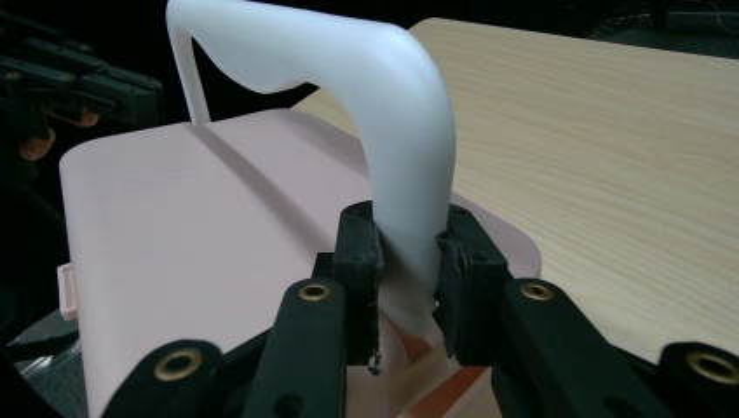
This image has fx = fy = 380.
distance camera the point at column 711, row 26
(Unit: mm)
The distance from the camera to the point at column 711, row 26 is 1427 mm.
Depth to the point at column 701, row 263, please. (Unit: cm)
The camera is separated from the point at column 701, row 263 by 27.1 cm.
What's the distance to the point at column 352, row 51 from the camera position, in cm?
From the viewpoint of this photo, the point at column 352, row 51 is 7.5 cm away.
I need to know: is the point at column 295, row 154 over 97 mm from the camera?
Yes.
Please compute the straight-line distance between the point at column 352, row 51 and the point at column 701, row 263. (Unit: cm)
The Euclidean distance from the point at column 352, row 51 to the point at column 701, row 263 measures 32.1 cm.
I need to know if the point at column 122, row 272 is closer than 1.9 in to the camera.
No.
